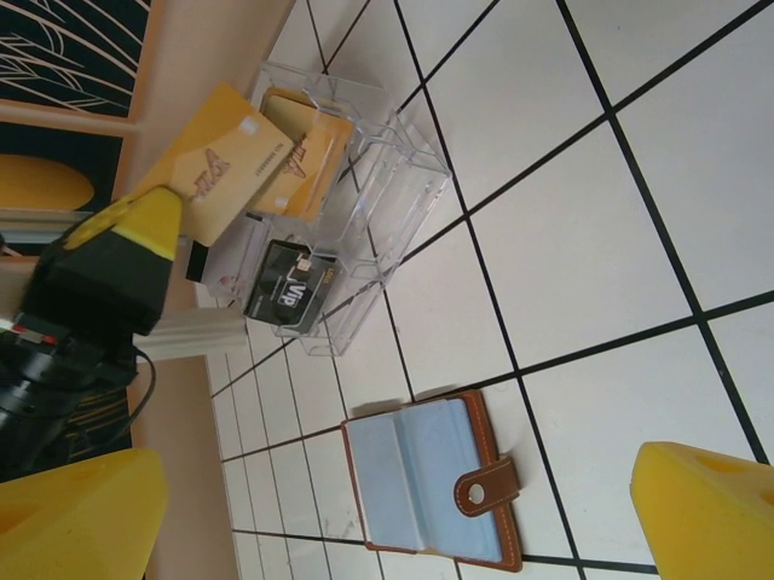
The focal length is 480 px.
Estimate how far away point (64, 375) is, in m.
0.274
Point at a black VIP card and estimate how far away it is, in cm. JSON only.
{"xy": [292, 289], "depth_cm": 38.2}
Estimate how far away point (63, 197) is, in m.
0.736
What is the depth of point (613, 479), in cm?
22.6
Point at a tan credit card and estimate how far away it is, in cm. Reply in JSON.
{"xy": [230, 148], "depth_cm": 27.6}
